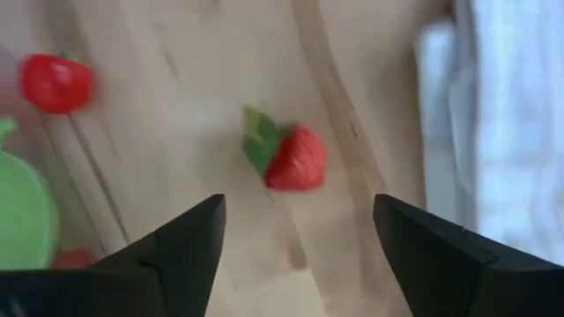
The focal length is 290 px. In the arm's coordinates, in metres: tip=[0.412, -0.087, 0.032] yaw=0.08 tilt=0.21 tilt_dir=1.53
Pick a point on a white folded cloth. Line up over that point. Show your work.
White folded cloth: pixel (502, 114)
Where the gripper would land: (302, 192)
Error right in the image ≈ 0.087 m
Error up in the image ≈ 0.034 m
Image right, in the arm's axes = (cos(yaw), sin(yaw)) = (cos(0.08), sin(0.08)) = (0.997, 0.080)
Image up, in the arm's axes = (-sin(yaw), cos(yaw)) = (-0.080, 0.997)
Move = error right · image right + error up · image up = 0.087 · (0.997, 0.080) + 0.034 · (-0.080, 0.997) = (0.084, 0.041) m
New position = tip + move = (0.412, -0.087) + (0.084, 0.041) = (0.496, -0.046) m
Distance to move = √(0.084² + 0.041²) = 0.093 m
Lined up before the move (within 0.02 m)? 0.093 ≥ 0.02, so no
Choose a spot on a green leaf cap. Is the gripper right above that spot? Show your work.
Green leaf cap: pixel (262, 148)
Where the gripper would land: (302, 192)
Error right in the image ≈ -0.018 m
Error up in the image ≈ 0.018 m
Image right, in the arm's axes = (cos(yaw), sin(yaw)) = (cos(0.08), sin(0.08)) = (0.997, 0.080)
Image up, in the arm's axes = (-sin(yaw), cos(yaw)) = (-0.080, 0.997)
Move = error right · image right + error up · image up = -0.018 · (0.997, 0.080) + 0.018 · (-0.080, 0.997) = (-0.019, 0.017) m
New position = tip + move = (0.412, -0.087) + (-0.019, 0.017) = (0.393, -0.070) m
Distance to move = √((-0.019)² + 0.017²) = 0.025 m
Lined up (within 0.02 m)? 0.025 ≥ 0.02, so no
